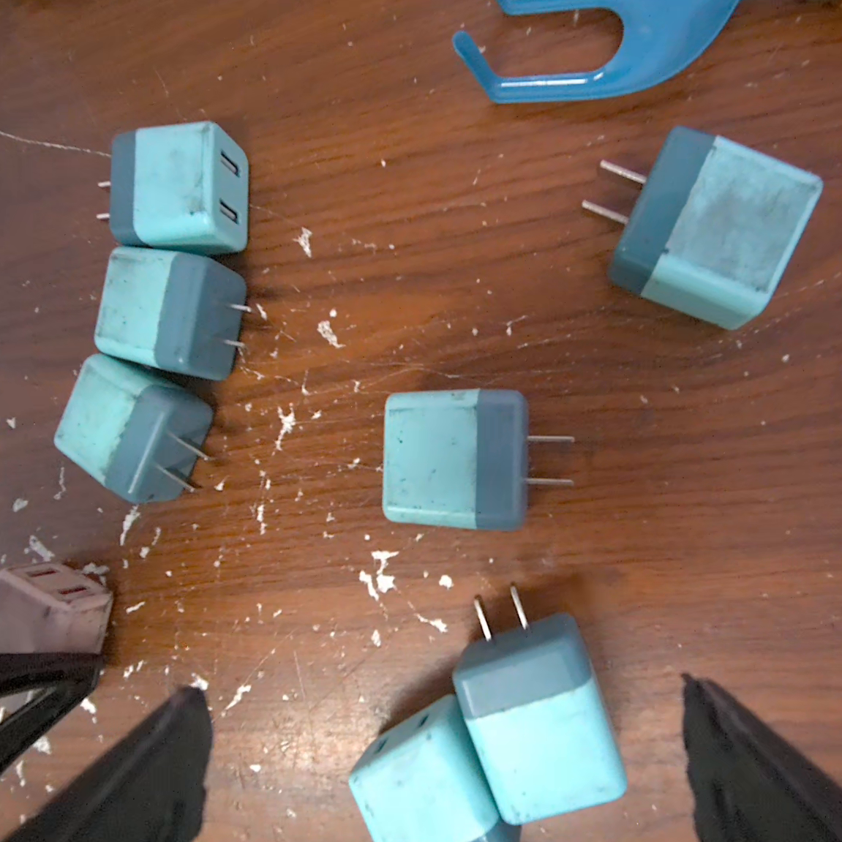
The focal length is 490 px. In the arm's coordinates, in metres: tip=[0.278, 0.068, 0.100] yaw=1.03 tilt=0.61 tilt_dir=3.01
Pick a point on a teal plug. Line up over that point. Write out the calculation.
Teal plug: at (132, 429)
Where the gripper would land: (484, 619)
Offset right in the image ≈ -0.132 m
Offset up in the image ≈ 0.061 m
Image right, in the arm's axes = (cos(yaw), sin(yaw)) = (cos(1.03), sin(1.03)) = (0.515, 0.857)
Image up, in the arm's axes = (-sin(yaw), cos(yaw)) = (-0.857, 0.515)
Move = offset right × image right + offset up × image up = -0.132 × (0.515, 0.857) + 0.061 × (-0.857, 0.515) = (-0.120, -0.082) m
Goal = tip + move = (0.278, 0.068) + (-0.120, -0.082) = (0.158, -0.014) m
Distance to move = √((-0.120)² + (-0.082)²) = 0.145 m
Already lined up (within 0.02 m)? 0.145 ≥ 0.02, so no
